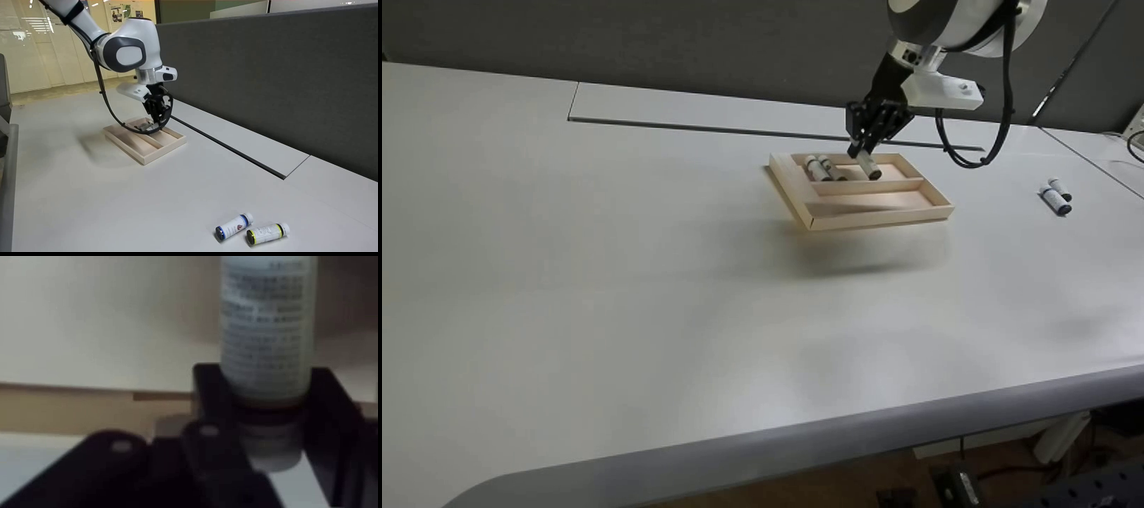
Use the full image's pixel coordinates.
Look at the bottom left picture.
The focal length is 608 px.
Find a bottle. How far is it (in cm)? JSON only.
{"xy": [271, 294], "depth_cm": 14.7}
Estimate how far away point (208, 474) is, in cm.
10.5
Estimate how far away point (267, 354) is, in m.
0.152
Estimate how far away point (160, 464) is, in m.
0.124
